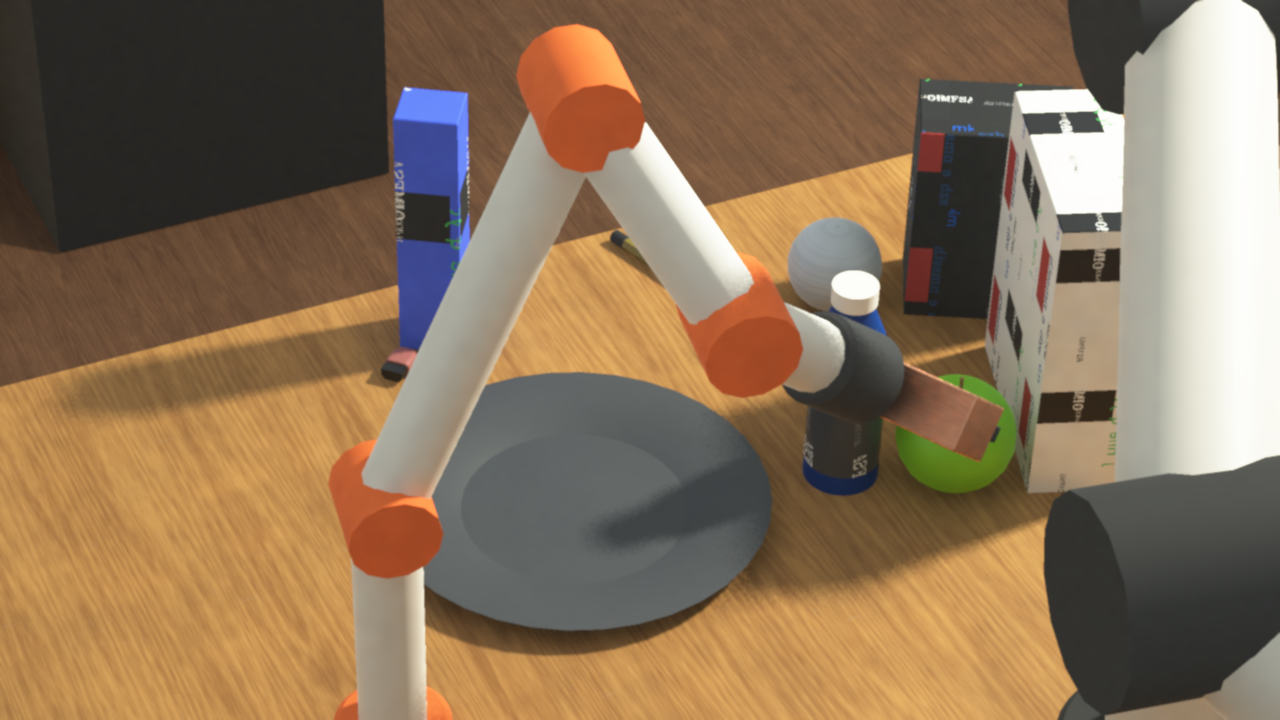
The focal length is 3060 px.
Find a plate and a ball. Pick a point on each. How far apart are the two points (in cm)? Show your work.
Plate: at (594, 503), depth ~ 199.4 cm
Ball: at (830, 258), depth ~ 212.5 cm
Difference in the image plane ~ 23.0 cm
Depth difference = 212.5 - 199.4 = 13.1 cm
Total distance = sqrt(difference in the image plane**2 + depth difference**2) = sqrt(23.0**2 + 13.1**2) = 26.5 cm
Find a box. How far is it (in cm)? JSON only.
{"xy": [429, 203], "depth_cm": 204.5}
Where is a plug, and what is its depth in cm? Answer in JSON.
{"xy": [398, 364], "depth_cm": 209.4}
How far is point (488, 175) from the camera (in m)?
3.78
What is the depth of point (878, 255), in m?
2.15
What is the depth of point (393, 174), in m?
3.78
